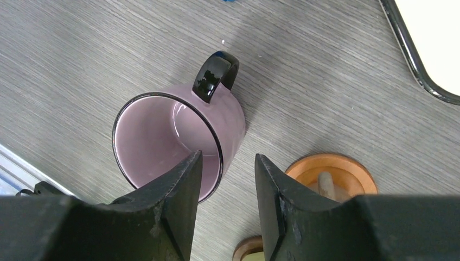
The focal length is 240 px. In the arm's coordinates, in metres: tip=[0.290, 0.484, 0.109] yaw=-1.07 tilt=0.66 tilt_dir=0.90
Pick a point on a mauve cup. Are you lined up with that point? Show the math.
Mauve cup: pixel (183, 119)
Where the gripper would land if it went straight down: (230, 153)
Gap right in the image ~ -0.077 m
Gap up in the image ~ 0.000 m
Image right, in the arm's axes = (cos(yaw), sin(yaw)) = (cos(-1.07), sin(-1.07)) = (0.480, -0.877)
Image up, in the arm's axes = (-sin(yaw), cos(yaw)) = (0.877, 0.480)
Move = gap right * image right + gap up * image up = -0.077 * (0.480, -0.877) + 0.000 * (0.877, 0.480) = (-0.037, 0.068) m
Target = tip + move = (0.290, 0.484) + (-0.037, 0.068) = (0.253, 0.552) m
Distance to move = sqrt((-0.037)**2 + 0.068**2) = 0.077 m
Lined up (within 0.02 m)? 0.077 >= 0.02, so no
